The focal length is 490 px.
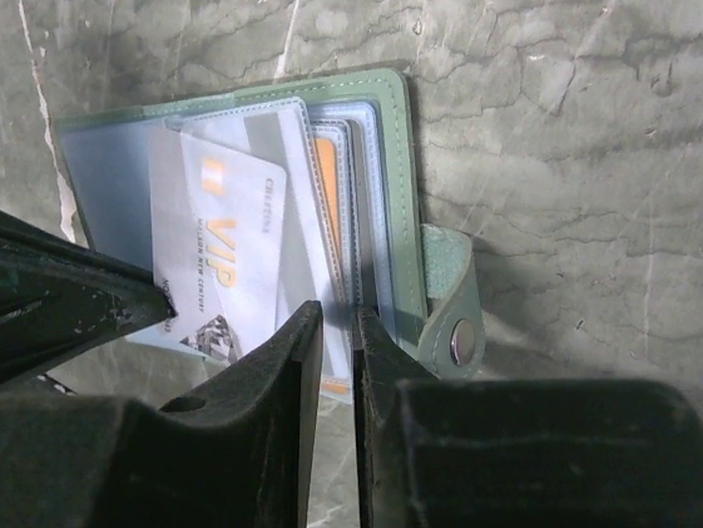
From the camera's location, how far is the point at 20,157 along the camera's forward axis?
0.241 metres

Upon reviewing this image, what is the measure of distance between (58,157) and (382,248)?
6.73 inches

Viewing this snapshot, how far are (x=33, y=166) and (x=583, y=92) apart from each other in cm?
24.4

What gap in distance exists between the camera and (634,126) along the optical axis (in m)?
0.103

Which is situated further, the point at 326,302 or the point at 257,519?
the point at 326,302

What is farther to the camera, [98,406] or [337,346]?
[337,346]

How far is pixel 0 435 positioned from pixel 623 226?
0.118 meters

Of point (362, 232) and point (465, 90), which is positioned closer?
point (465, 90)

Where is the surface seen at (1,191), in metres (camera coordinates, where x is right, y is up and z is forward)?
(-0.189, 0.039, 0.263)

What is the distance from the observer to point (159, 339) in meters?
0.216

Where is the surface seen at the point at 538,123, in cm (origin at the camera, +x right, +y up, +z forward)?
(4.3, 3.3, 11.3)

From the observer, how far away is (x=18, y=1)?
0.199 meters

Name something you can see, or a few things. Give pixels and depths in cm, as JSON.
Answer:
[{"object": "orange card", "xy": [330, 188], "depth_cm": 13.8}]

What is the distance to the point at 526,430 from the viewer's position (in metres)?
0.032

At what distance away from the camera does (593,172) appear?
11.1 centimetres

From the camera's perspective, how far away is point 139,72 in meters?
0.176

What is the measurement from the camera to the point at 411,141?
12.8 cm

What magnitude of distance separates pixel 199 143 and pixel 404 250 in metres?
0.071
